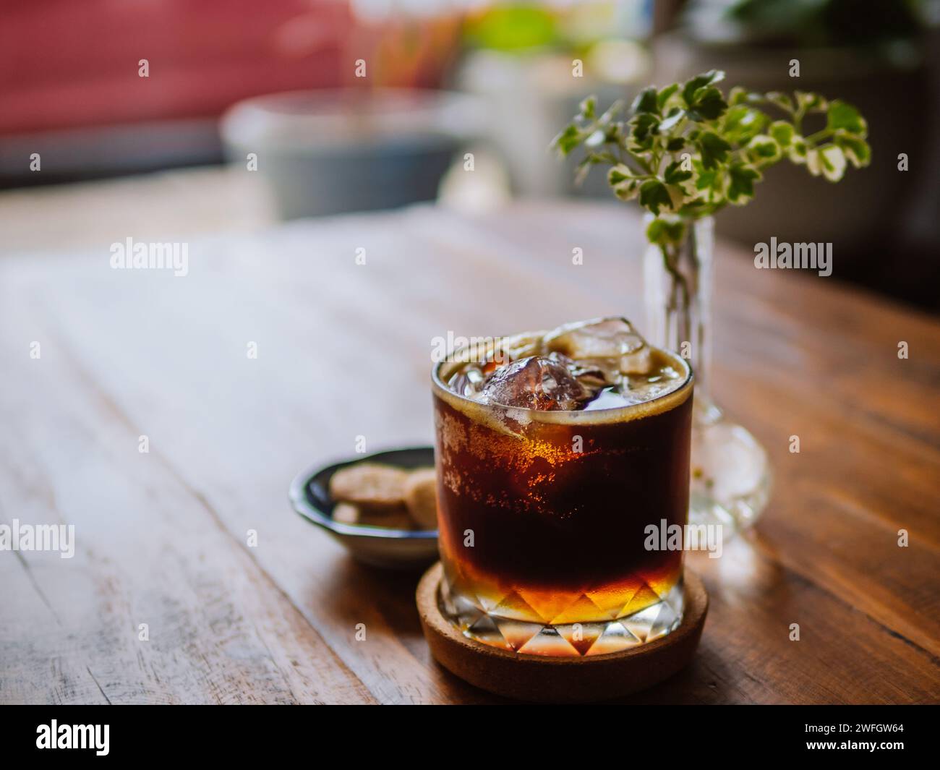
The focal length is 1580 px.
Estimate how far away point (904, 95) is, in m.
1.47
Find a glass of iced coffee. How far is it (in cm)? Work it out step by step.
Position in the image: (562, 487)
Edge pixels: (560, 653), (570, 323)
Span in pixels = √((570 - 560)² + (653 - 323)²) = 330 px
Physical span ≈ 11.0 cm
Distance = focal length × physical span / span in pixels = 1580 × 11.0 / 330 = 52.7 cm
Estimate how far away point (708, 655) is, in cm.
55.6
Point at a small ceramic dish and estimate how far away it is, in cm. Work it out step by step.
Position in the image: (361, 535)
Edge pixels: (297, 476), (436, 552)
Span in pixels = √((436 - 297)² + (552 - 476)²) = 158 px
Physical span ≈ 6.0 cm
Distance = focal length × physical span / span in pixels = 1580 × 6.0 / 158 = 60.0 cm
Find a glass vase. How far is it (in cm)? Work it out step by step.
Position in the image: (689, 338)
Edge pixels: (649, 219), (737, 529)
Span in pixels = √((737 - 649)² + (529 - 219)²) = 322 px
Physical span ≈ 12.9 cm
Distance = focal length × physical span / span in pixels = 1580 × 12.9 / 322 = 63.3 cm
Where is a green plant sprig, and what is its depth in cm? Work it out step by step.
Position in the image: (707, 146)
Edge pixels: (563, 154), (865, 131)
Span in pixels = √((865 - 563)² + (154 - 131)²) = 303 px
Physical span ≈ 10.9 cm
Distance = focal length × physical span / span in pixels = 1580 × 10.9 / 303 = 56.8 cm
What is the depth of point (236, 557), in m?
0.63
